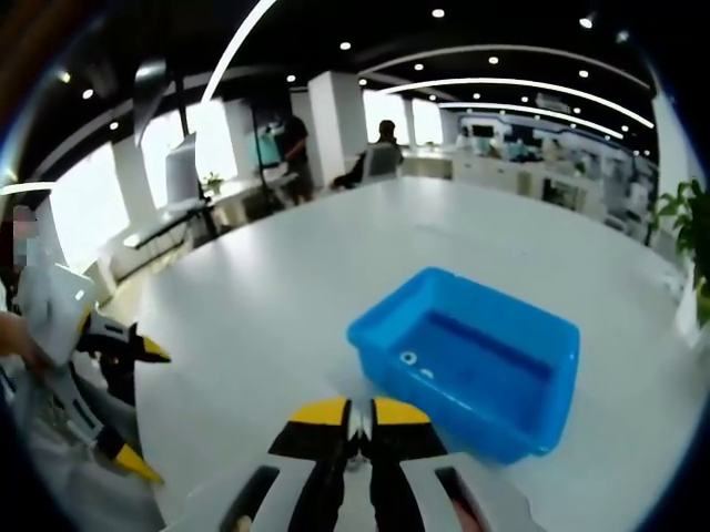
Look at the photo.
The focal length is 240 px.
Input: Depth to the point at (x=418, y=298), please.
Output: 0.23 meters
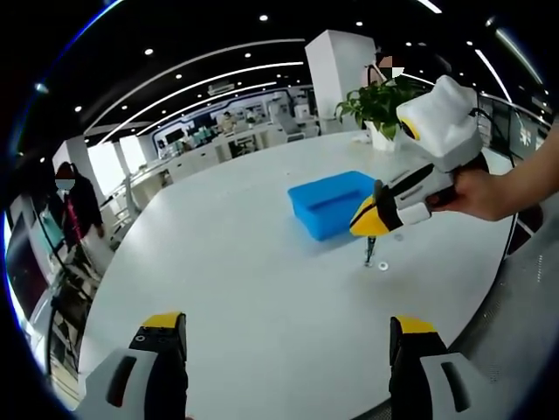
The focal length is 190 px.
Input: Depth to the point at (x=445, y=218), please.
Output: 0.28 meters
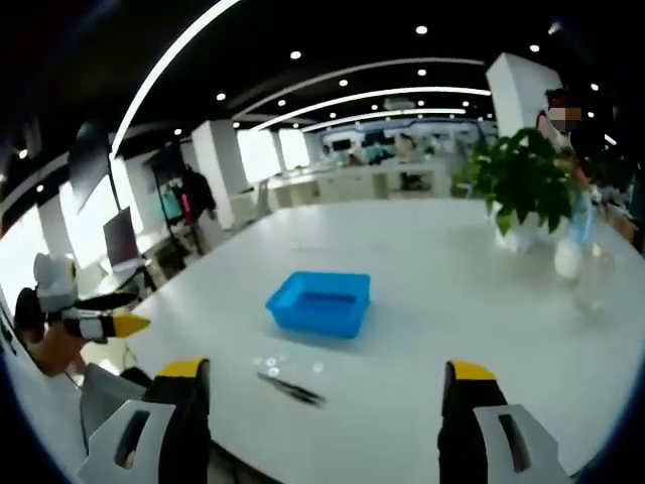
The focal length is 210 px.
Input: Depth to the point at (x=377, y=90), please.
Output: 3.60 meters
